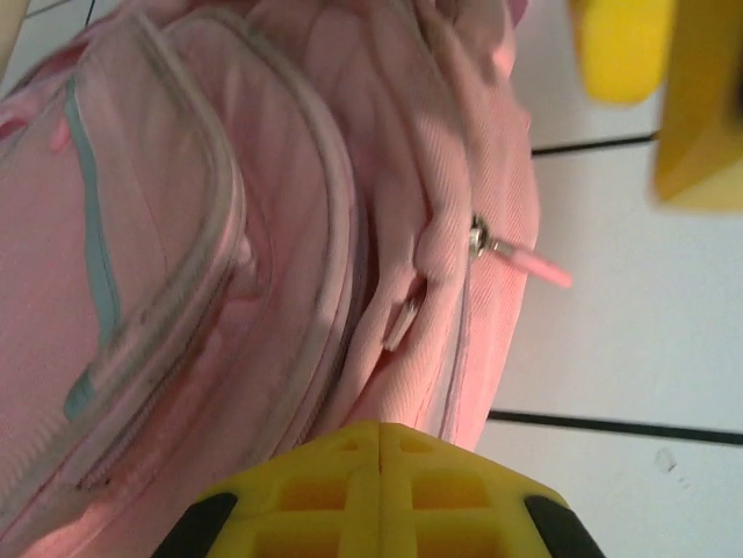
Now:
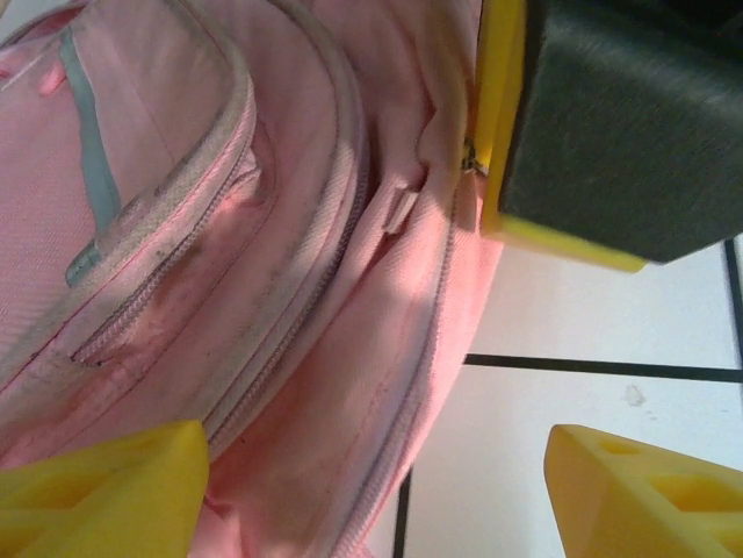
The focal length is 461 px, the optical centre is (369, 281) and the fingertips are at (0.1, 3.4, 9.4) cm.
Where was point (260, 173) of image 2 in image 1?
[256, 263]
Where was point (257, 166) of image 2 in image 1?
[251, 256]
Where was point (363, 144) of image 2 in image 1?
[358, 239]
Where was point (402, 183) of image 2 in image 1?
[400, 293]
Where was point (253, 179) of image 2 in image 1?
[249, 271]
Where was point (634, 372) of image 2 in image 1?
[664, 434]
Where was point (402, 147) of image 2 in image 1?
[400, 241]
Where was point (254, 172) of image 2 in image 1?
[249, 264]
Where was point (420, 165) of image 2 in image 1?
[419, 276]
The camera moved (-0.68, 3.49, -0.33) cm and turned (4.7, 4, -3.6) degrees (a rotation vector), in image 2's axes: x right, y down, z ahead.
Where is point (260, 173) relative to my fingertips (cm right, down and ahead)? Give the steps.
Same point in image 1: (256, 263)
Lens distortion: small
With the camera's turn undone = (256, 263) rotated by (-4.7, -4, 3.6) degrees = (221, 293)
Disparity in y = 293 − 173 = 120 px
Pixels from centre = 293 − 281 = 12 px
Depth = (focal length × move down − pixels from centre × move ahead) / disparity = (461 × 3.49 − 12 × (-0.33)) / 120 = (1608.89 − (-3.96)) / 120 = 1612.85 / 120 = 13.4 cm
Right of the camera = (x − centre x) × depth / focal length = (260 − 369) × 13.4 / 461 = -3.2 cm
Down from the camera = (y − centre y) × depth / focal length = (173 − 281) × 13.4 / 461 = -3.1 cm
Offset = (right, down, depth) − fingertips = (-3.2, -3.1, 13.4) − (0.1, 3.4, 9.4) = (-3.3, -6.5, 4.0) cm
Between the fingers? no
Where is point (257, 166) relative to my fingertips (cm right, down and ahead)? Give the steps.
Same point in image 1: (251, 256)
Lens distortion: small
With the camera's turn undone = (251, 256) rotated by (-4.7, -4, 3.6) degrees = (217, 285)
Disparity in y = 285 − 166 = 119 px
Pixels from centre = 285 − 281 = 4 px
Depth = (focal length × move down − pixels from centre × move ahead) / disparity = (461 × 3.49 − 4 × (-0.33)) / 119 = (1608.89 − (-1.32)) / 119 = 1610.21 / 119 = 13.5 cm
Right of the camera = (x − centre x) × depth / focal length = (257 − 369) × 13.5 / 461 = -3.3 cm
Down from the camera = (y − centre y) × depth / focal length = (166 − 281) × 13.5 / 461 = -3.4 cm
Offset = (right, down, depth) − fingertips = (-3.3, -3.4, 13.5) − (0.1, 3.4, 9.4) = (-3.4, -6.8, 4.1) cm
Between the fingers? no
